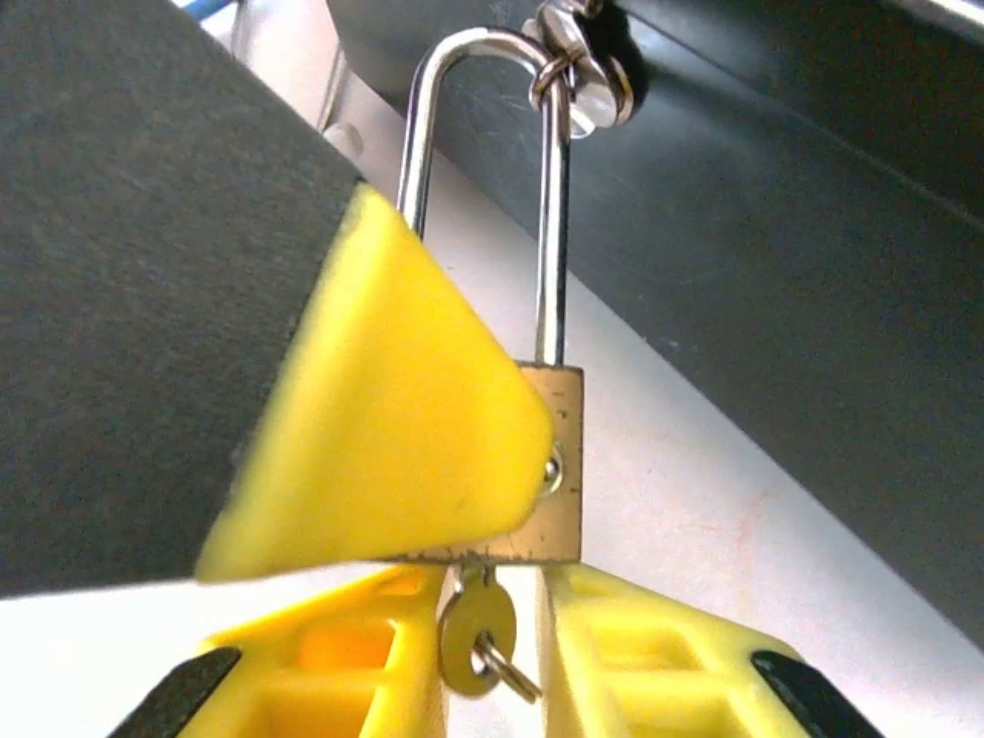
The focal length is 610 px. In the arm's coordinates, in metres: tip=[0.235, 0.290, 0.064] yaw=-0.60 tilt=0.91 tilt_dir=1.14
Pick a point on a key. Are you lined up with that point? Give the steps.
Key: at (472, 631)
Spot straight below the gripper: (497, 585)
Error right in the image ≈ 0.000 m
Error up in the image ≈ -0.007 m
Image right, in the arm's axes = (cos(yaw), sin(yaw)) = (cos(-0.60), sin(-0.60)) = (0.825, -0.565)
Image up, in the arm's axes = (-sin(yaw), cos(yaw)) = (0.565, 0.825)
Move = error right × image right + error up × image up = 0.000 × (0.825, -0.565) + (-0.007) × (0.565, 0.825) = (-0.004, -0.006) m
Target = tip + move = (0.235, 0.290) + (-0.004, -0.006) = (0.231, 0.284) m
Length of the move = √((-0.004)² + (-0.006)²) = 0.007 m
Lined up (within 0.02 m)? 0.007 < 0.02, so yes
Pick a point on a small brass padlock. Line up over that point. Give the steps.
Small brass padlock: at (560, 462)
Spot straight below the gripper: (497, 585)
Error right in the image ≈ 0.013 m
Error up in the image ≈ 0.013 m
Image right, in the arm's axes = (cos(yaw), sin(yaw)) = (cos(-0.60), sin(-0.60)) = (0.825, -0.565)
Image up, in the arm's axes = (-sin(yaw), cos(yaw)) = (0.565, 0.825)
Move = error right × image right + error up × image up = 0.013 × (0.825, -0.565) + 0.013 × (0.565, 0.825) = (0.018, 0.003) m
Target = tip + move = (0.235, 0.290) + (0.018, 0.003) = (0.253, 0.293) m
Length of the move = √(0.018² + 0.003²) = 0.018 m
Already lined up (within 0.02 m)? 0.018 < 0.02, so yes
